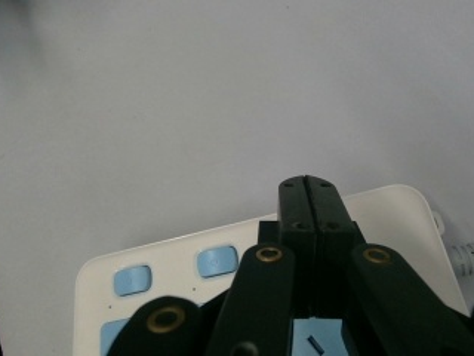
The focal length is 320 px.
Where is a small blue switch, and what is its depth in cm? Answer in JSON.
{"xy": [217, 260], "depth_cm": 14.1}
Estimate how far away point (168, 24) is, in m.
0.235
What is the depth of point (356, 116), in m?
0.177
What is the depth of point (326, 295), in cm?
7.4
